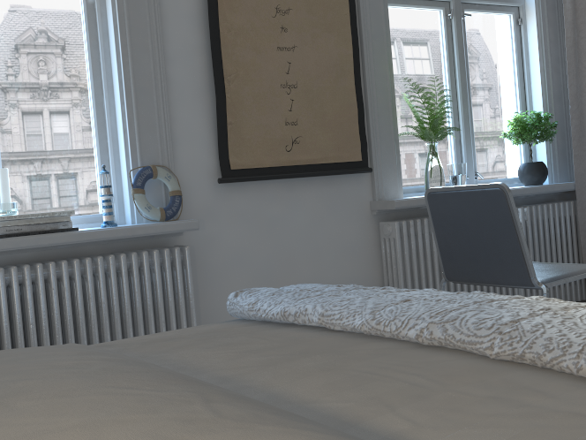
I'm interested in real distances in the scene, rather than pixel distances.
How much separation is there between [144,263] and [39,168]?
1.82 feet

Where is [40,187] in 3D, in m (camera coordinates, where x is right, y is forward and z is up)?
(-0.97, 3.01, 0.12)

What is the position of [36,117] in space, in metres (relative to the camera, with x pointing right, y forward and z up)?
(-0.98, 3.01, 0.39)

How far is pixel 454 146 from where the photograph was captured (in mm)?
4098

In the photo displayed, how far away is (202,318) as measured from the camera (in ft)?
10.6

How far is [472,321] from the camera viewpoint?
117cm

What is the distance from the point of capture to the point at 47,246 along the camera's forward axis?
8.93ft

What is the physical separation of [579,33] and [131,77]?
2458mm

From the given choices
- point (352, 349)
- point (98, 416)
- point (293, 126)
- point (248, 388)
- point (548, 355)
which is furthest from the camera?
point (293, 126)

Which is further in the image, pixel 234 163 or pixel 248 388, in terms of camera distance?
pixel 234 163

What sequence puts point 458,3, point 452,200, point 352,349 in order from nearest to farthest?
point 352,349, point 452,200, point 458,3

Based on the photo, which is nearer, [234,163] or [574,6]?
[234,163]

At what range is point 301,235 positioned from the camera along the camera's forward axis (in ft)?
11.4

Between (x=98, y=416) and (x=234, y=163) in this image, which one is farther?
(x=234, y=163)

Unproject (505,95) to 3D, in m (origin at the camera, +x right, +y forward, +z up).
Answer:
(1.18, 4.33, 0.69)

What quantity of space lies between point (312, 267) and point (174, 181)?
775 millimetres

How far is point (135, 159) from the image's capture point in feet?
10.1

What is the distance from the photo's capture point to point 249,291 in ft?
5.99

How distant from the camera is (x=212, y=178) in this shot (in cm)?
325

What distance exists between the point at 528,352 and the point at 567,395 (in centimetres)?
12

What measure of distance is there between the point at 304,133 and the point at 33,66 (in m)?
1.16

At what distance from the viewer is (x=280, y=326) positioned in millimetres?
1593

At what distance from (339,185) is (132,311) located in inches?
45.1
